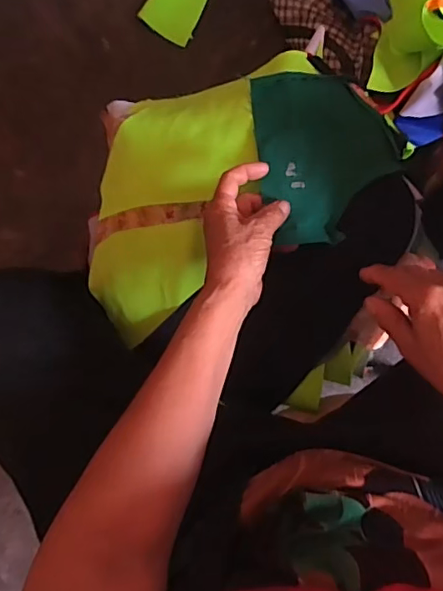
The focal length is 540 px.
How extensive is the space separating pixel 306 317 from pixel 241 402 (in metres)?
0.13

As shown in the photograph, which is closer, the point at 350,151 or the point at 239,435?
the point at 350,151

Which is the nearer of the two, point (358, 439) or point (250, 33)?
point (358, 439)

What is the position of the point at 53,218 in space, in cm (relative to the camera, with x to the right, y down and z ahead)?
(-28.4, -13.2, 92.0)

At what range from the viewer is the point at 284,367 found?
66.3cm

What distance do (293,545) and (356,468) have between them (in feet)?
0.23

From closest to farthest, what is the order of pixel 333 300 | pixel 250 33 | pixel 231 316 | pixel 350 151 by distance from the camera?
pixel 231 316, pixel 350 151, pixel 333 300, pixel 250 33

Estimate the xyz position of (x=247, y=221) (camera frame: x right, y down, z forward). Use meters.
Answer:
(0.023, -0.064, 0.461)

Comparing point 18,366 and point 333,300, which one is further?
point 333,300

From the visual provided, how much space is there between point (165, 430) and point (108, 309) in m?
0.23

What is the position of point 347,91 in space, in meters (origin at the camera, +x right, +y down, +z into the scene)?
(0.135, -0.219, 0.554)

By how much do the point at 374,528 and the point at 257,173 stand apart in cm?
30.5

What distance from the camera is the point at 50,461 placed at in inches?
19.02

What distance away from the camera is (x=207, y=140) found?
0.55 m

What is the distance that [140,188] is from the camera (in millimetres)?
569

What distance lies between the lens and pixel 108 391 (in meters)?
0.54

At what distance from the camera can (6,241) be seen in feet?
3.03

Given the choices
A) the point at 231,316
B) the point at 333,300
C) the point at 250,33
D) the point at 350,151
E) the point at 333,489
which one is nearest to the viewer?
the point at 333,489

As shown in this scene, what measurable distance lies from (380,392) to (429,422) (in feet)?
0.20

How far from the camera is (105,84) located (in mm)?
904

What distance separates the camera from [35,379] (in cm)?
48.2

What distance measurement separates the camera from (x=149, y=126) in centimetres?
56.8

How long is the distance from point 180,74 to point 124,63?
0.325 ft
